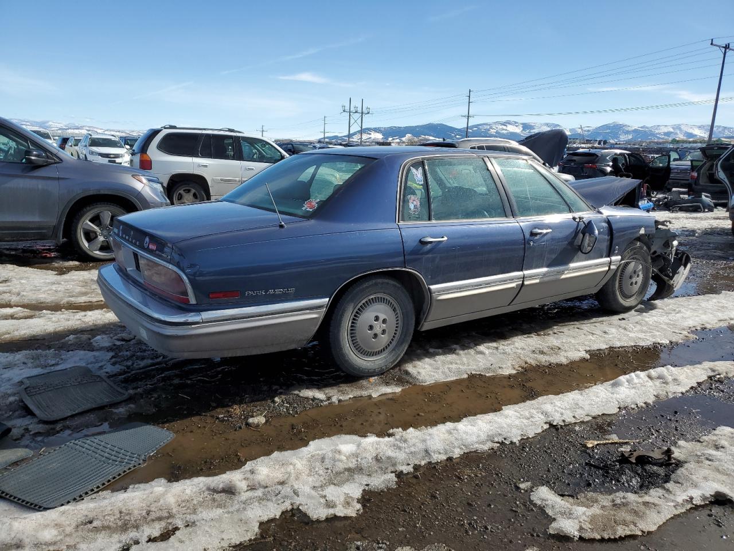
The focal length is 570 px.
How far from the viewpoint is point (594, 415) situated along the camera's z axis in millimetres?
3562

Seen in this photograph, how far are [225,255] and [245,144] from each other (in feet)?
28.9

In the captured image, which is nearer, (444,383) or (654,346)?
(444,383)

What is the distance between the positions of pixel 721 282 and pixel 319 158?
5.99 meters

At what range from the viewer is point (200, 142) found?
35.7 ft

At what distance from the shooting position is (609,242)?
5.15 metres

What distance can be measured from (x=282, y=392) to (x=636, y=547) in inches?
85.1

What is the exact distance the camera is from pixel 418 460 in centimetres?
295

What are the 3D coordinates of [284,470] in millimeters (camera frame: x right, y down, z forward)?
(-404, 957, 2779)

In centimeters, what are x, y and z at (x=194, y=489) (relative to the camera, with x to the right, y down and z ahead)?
(-80, 98, 260)

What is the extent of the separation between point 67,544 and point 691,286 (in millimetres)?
7267

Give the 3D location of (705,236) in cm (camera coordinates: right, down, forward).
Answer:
(688, -80, 1150)

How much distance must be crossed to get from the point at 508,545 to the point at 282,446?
1265 millimetres

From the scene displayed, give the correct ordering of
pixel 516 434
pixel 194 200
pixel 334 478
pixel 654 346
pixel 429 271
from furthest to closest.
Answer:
pixel 194 200 > pixel 654 346 > pixel 429 271 > pixel 516 434 > pixel 334 478

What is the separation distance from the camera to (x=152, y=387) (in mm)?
3617

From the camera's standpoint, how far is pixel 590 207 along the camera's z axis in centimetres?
509

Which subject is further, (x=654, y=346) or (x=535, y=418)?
(x=654, y=346)

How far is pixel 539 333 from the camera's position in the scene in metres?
5.03

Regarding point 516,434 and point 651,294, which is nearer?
point 516,434

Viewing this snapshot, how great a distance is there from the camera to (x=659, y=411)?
12.0 ft

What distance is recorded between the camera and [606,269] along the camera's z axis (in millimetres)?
5172

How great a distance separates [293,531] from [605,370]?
289 cm

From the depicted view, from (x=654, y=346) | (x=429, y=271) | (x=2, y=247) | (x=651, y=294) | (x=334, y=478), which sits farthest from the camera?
(x=2, y=247)
